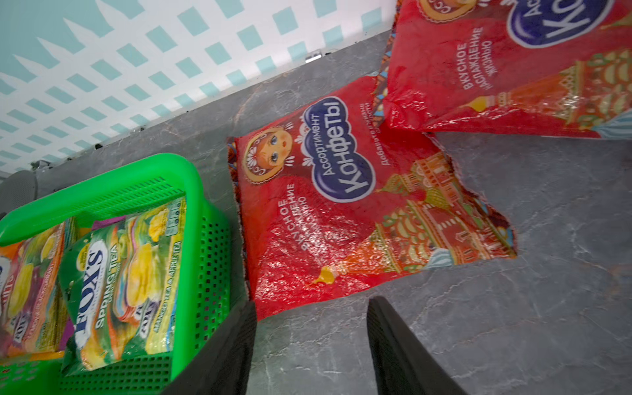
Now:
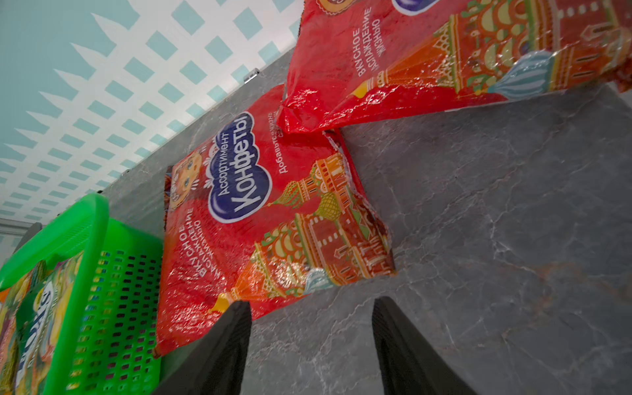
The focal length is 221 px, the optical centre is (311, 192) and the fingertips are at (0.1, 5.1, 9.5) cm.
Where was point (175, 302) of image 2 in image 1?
[276, 272]
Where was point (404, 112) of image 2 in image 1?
[514, 131]
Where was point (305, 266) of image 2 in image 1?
[431, 246]
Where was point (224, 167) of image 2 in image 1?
[321, 148]
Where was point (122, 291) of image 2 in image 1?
[208, 257]
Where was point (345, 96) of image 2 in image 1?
[457, 106]
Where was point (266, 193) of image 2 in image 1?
[372, 180]
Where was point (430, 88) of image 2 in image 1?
[546, 116]
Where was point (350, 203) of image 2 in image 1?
[459, 198]
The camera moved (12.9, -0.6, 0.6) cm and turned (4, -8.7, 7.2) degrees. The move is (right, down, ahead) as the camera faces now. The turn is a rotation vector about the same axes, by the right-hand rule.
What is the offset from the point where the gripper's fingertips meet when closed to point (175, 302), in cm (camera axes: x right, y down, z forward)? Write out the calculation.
Match in image 1: (276, 272)
Lens distortion: small
With the camera's turn undone = (276, 272) rotated by (-4, 8.7, -7.2) degrees = (321, 291)
Shift in x = 321 - 175 = 146 px
Pixels from centre = 321 - 311 = 10 px
Depth = (focal length * move right - pixels from centre * move ahead) / shift = (221 * 12.9 - 10 * 0.6) / 146 = (2850.9 - 6) / 146 = 2844.9 / 146 = 19.5 cm
Right of the camera ≈ -12.0 cm
Down from the camera ≈ 9.1 cm
From the fingertips = (right, down, depth) - fingertips = (-12.0, 9.1, 19.5) - (0.1, 5.1, 9.5) = (-12.1, 4.0, 10.0) cm
Between the fingers? no
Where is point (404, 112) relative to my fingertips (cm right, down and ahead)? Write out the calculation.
Match in image 1: (514, 131)
Lens distortion: small
With the camera's turn undone = (514, 131) rotated by (-4, 8.7, -7.2) degrees = (570, 108)
Shift in x = 570 - 404 = 166 px
Pixels from centre = 570 - 311 = 259 px
Depth = (focal length * move right - pixels from centre * move ahead) / shift = (221 * 12.9 - 259 * 0.6) / 166 = (2850.9 - 155.4) / 166 = 2695.5 / 166 = 16.2 cm
Right of the camera ≈ 6.8 cm
Down from the camera ≈ -5.5 cm
From the fingertips = (right, down, depth) - fingertips = (6.8, -5.5, 16.2) - (0.1, 5.1, 9.5) = (6.7, -10.6, 6.7) cm
Between the fingers? no
